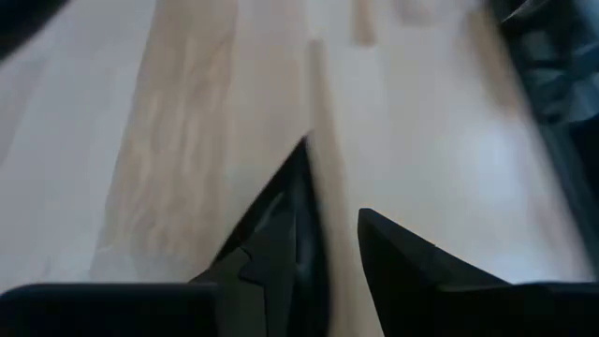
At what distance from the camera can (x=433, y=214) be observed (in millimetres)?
159

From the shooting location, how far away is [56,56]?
154 mm

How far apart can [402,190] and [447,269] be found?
0.332 ft

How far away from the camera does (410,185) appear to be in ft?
0.536

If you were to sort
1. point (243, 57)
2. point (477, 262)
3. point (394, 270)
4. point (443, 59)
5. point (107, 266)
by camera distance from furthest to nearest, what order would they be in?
1. point (443, 59)
2. point (243, 57)
3. point (477, 262)
4. point (107, 266)
5. point (394, 270)

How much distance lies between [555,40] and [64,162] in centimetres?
27.8

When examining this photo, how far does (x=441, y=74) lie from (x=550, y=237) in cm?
11.8

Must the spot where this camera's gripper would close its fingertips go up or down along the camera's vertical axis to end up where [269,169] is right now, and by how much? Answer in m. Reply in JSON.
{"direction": "up", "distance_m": 0.020}

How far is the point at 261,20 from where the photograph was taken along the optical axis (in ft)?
0.632

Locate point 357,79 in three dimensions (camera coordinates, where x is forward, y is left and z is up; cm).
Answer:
(18.8, -3.5, 5.7)

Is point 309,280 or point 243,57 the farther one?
point 243,57

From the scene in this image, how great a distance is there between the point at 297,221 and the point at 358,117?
0.073 metres

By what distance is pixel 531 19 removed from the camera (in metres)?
0.194

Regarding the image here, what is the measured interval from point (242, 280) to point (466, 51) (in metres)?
0.236

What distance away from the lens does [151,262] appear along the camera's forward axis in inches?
4.89

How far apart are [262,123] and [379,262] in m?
0.101

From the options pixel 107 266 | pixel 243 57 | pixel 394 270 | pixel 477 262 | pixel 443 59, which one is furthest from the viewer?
pixel 443 59

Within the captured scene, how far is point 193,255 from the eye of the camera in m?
0.129

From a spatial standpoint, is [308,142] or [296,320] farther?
[308,142]

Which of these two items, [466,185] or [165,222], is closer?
[165,222]

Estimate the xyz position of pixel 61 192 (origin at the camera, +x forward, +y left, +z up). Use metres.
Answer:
(0.128, 0.103, -0.009)

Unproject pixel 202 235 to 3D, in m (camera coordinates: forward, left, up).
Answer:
(0.133, 0.043, -0.028)

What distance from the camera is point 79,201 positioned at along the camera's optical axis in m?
0.128

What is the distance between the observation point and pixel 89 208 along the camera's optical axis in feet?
0.420

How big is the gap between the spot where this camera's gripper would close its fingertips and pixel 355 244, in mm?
41

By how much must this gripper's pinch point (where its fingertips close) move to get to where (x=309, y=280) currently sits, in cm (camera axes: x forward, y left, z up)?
(2.1, 0.7, -2.8)

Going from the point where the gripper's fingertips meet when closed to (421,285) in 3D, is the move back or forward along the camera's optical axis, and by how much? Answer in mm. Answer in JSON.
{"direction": "back", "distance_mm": 47}
